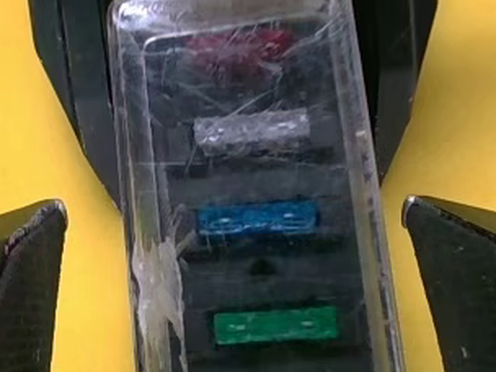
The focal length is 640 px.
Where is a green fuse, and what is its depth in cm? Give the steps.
Location: (315, 322)
Opposite edges: (214, 329), (336, 322)
Apparent span = √((336 − 214)² + (329 − 322)²) = 122 px
Actual span ≈ 2.0 cm
Distance = focal length × actual span / apparent span = 640 × 2.0 / 122 = 10.5 cm
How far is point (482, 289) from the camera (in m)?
0.081
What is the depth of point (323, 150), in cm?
11.2
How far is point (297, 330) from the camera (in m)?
0.106
